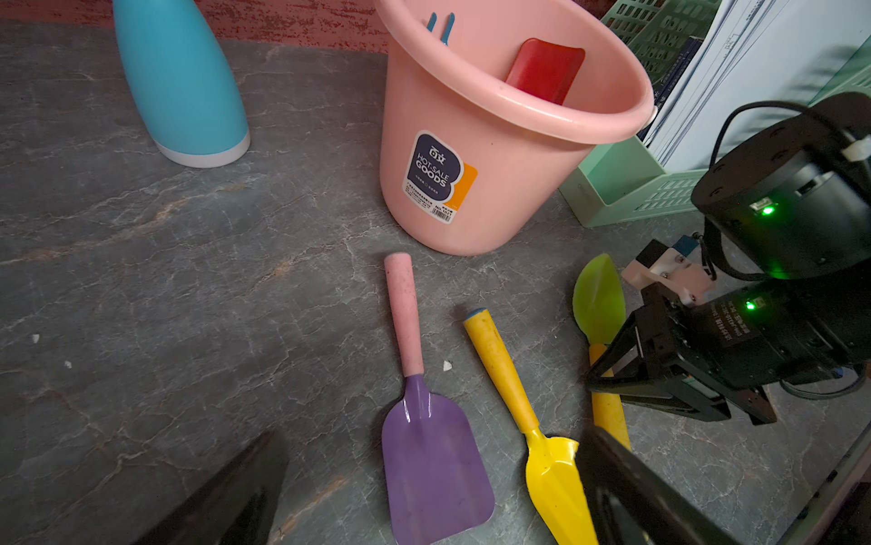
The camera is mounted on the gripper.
Projected onto the approach axis, the distance from the fingertips to the pink bucket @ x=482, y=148 comes to 15.6 centimeters.
Relative to my fingers, the blue spray bottle is on my left.
The sideways and vertical offset from the gripper's axis to the purple blade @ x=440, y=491 is 0.6 centimeters right and 13.8 centimeters down.
In the pointing direction, the distance still to close between the jaws and the purple blade is 6.4 centimeters.
In the left-right direction, the pink bucket is displaced from the claw by 3.4 centimeters right.
To line up on the pink bucket, the camera view shows the gripper should go up.
Ignoring sideways offset, the blue spray bottle is ahead of the fingertips along the tool axis by 21.7 centimeters.
